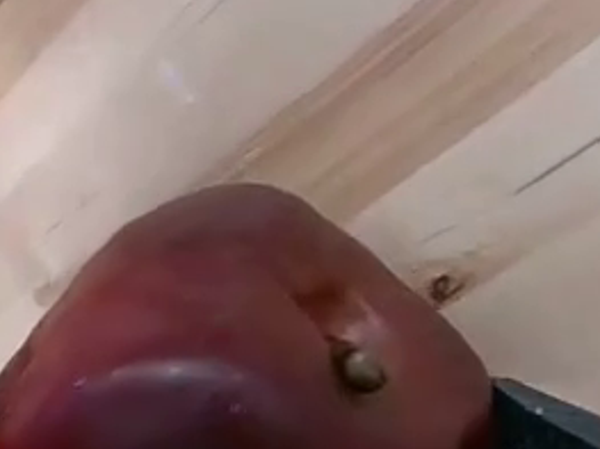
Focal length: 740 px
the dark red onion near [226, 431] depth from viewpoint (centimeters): 7
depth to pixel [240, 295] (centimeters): 8
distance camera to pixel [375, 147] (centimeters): 12
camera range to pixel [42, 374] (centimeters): 8
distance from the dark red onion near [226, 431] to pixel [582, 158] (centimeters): 7
